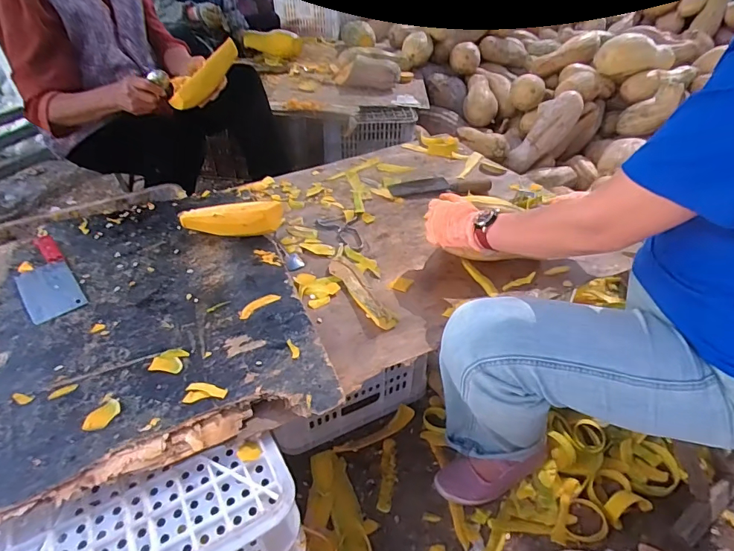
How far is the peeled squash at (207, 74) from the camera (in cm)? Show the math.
Edges: (169, 103), (238, 53)
Physical span parallel to the image plane ≈ 18.8 cm
Span in pixels = √((238 - 169)² + (103 - 53)²) = 85 px
Focal length ≈ 440 px
Depth = focal length · physical span / span in pixels = 440 · 18.8 / 85 = 97.3 cm
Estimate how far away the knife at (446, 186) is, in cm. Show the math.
Edges: (388, 189), (492, 184)
Physical span parallel to the image plane ≈ 26.1 cm
Span in pixels = √((492 - 388)² + (189 - 184)²) = 104 px
Depth = focal length · physical span / span in pixels = 440 · 26.1 / 104 = 110.4 cm
